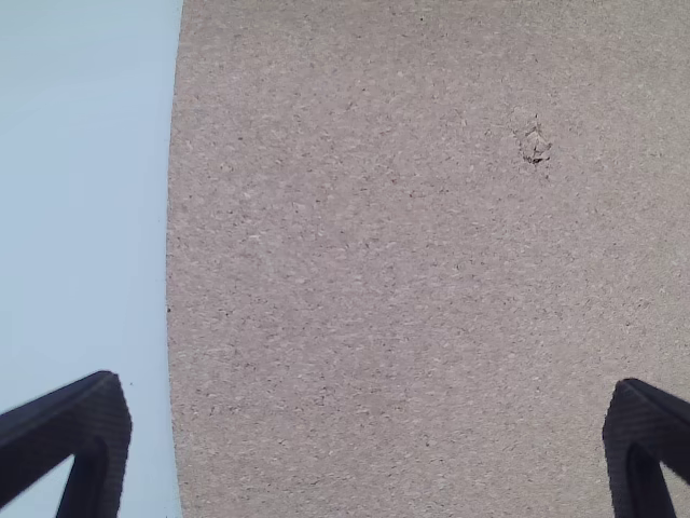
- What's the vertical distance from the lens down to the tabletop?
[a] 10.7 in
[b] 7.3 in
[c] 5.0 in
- [b] 7.3 in
